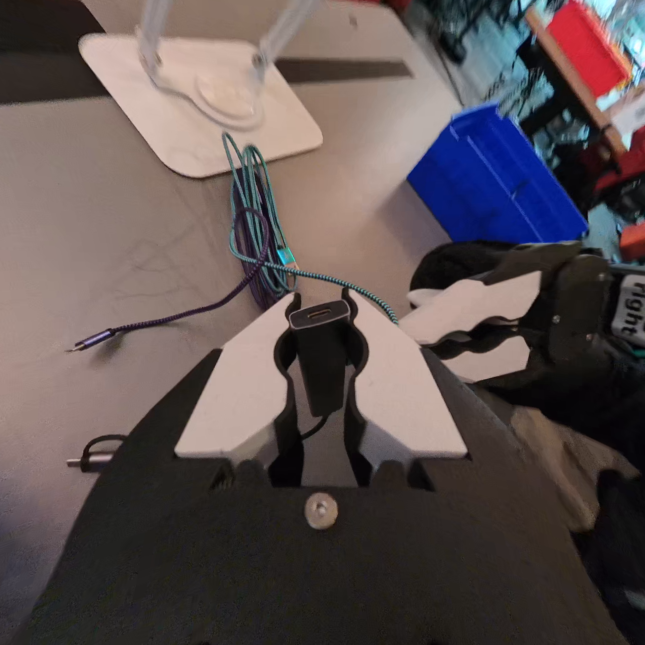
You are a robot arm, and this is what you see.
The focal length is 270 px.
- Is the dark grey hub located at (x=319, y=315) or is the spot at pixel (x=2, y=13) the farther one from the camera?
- the spot at pixel (x=2, y=13)
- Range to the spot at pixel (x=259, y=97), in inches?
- 13.5 in
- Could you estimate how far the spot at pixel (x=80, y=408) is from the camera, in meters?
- 0.182 m
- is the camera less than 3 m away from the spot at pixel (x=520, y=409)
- yes
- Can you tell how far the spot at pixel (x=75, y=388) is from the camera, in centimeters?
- 18.4 cm
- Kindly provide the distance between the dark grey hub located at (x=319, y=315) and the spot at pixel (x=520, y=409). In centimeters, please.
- 192.7 cm
